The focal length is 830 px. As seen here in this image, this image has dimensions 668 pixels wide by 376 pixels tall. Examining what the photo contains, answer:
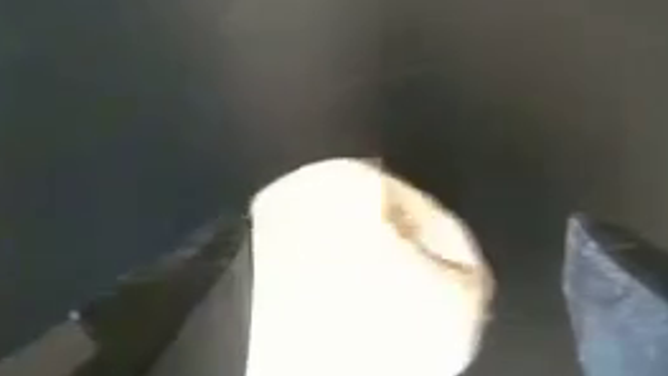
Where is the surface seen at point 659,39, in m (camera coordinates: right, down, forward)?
(0.067, -0.030, 0.165)

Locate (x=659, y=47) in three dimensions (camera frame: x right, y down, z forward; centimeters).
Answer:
(6.7, -2.9, 16.5)

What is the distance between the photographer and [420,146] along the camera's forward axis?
168 millimetres

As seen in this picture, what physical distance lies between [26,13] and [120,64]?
22 millimetres

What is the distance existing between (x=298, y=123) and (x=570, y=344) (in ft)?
0.236

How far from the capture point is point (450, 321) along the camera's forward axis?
138mm

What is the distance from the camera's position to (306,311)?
0.136m

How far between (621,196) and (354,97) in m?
0.058

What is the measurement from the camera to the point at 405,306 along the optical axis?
0.449 feet

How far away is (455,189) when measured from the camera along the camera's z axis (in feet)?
0.554

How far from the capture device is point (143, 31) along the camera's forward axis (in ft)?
0.550

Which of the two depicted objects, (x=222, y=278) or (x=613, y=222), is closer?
(x=222, y=278)

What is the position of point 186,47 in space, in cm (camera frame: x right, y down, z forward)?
(-3.0, -2.9, 16.8)

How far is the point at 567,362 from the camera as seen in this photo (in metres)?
0.172

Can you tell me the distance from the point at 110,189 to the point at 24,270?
2.5 cm

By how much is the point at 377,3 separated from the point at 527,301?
68 mm

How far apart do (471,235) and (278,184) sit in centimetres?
4.1

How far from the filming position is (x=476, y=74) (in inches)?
6.56

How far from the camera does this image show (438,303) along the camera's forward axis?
5.43 inches
